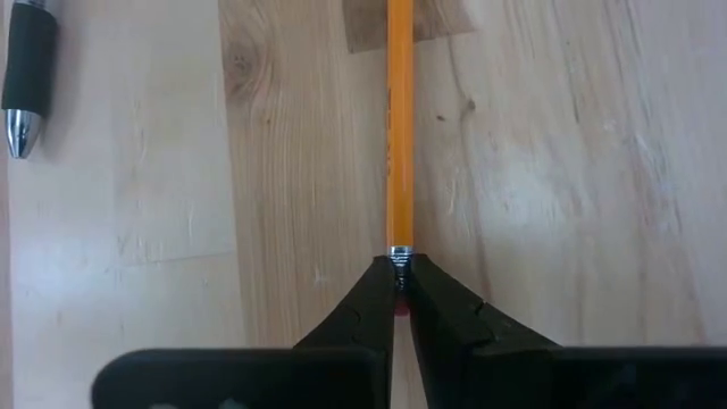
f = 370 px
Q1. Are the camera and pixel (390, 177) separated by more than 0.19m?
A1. Nope

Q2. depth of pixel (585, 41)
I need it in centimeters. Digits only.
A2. 8.6

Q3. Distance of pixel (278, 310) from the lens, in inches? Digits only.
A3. 3.5

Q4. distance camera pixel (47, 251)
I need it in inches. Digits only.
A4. 4.2

